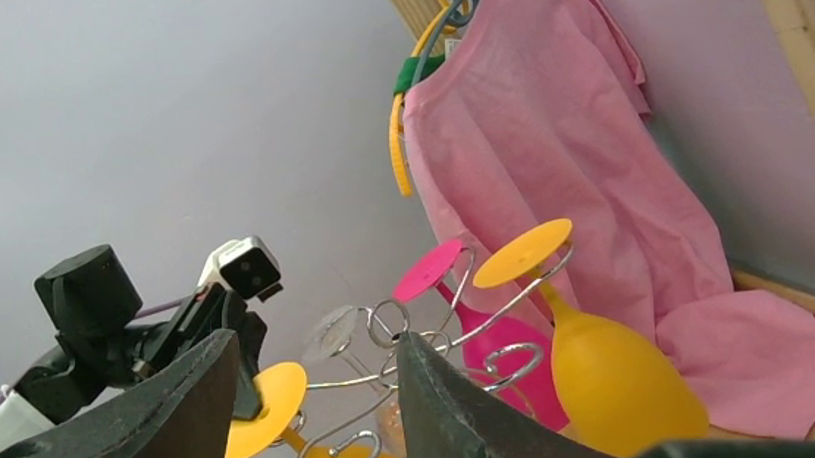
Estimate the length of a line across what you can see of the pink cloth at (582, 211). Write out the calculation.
Actual size ≈ 47.9 cm
Opposite edges: (465, 33), (726, 429)
Size in the image = √((726 − 465)² + (429 − 33)²) = 474 px
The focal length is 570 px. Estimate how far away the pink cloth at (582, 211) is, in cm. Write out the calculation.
Depth = focal length × actual size / size in the image = 570 × 47.9 / 474 = 57.6 cm
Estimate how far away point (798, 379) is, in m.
0.55
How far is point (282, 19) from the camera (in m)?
0.78
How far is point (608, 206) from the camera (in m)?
0.68
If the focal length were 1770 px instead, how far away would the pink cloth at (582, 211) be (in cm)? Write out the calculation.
Depth = focal length × actual size / size in the image = 1770 × 47.9 / 474 = 178.9 cm
